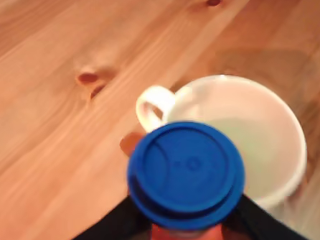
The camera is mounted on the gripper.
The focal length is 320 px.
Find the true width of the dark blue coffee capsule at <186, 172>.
34mm

